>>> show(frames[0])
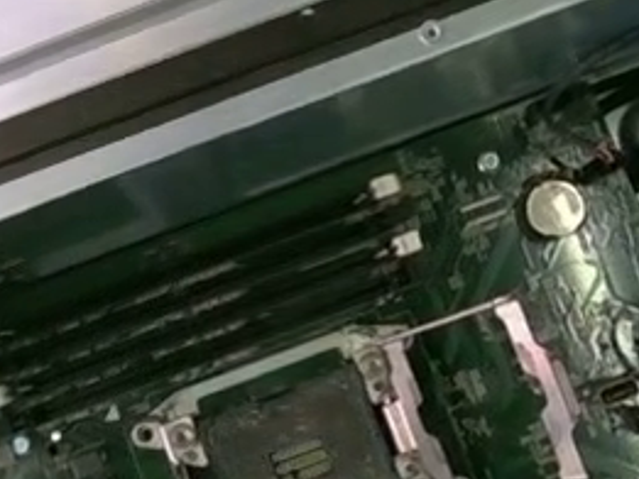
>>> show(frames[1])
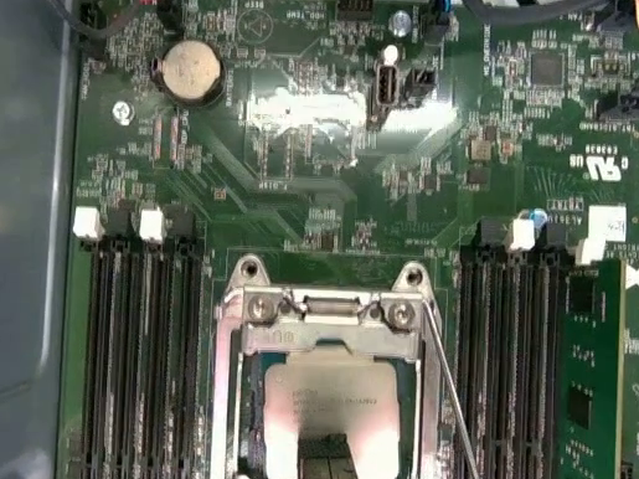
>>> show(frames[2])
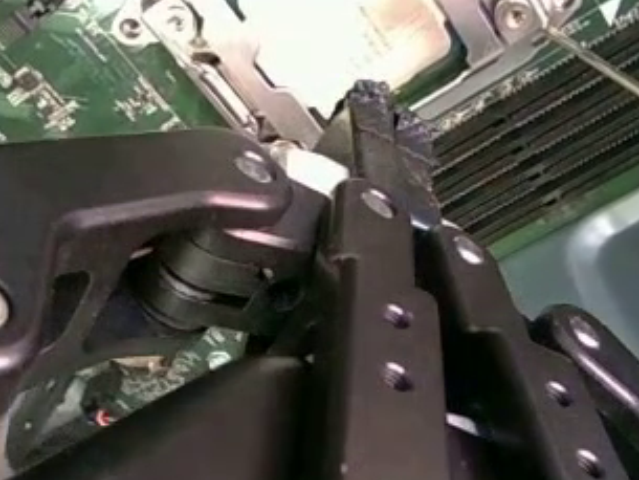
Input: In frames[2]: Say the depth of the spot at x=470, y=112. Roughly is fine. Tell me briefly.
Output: 22 cm or so.
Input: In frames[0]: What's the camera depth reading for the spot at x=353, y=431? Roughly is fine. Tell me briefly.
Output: Somewhere near 33 cm.
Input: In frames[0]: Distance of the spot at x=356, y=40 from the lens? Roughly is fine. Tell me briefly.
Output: Looks like 20 cm.
